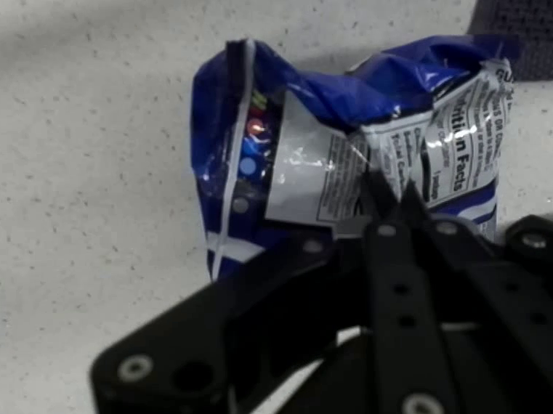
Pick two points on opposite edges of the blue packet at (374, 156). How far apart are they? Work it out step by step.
Physical size ≈ 9.9 cm
Opposite edges: (191, 159), (498, 154)
Apparent size = sqrt((498 - 191)^2 + (159 - 154)^2) = 307 px
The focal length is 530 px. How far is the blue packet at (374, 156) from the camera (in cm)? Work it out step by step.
Distance from the camera = focal length * physical size / apparent size = 530 * 9.9 / 307 = 17.1 cm
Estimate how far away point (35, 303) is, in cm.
29.1
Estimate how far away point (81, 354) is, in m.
0.313
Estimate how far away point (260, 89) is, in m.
0.153
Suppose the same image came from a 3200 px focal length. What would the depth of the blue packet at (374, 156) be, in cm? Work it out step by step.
Distance from the camera = focal length * physical size / apparent size = 3200 * 9.9 / 307 = 103.2 cm
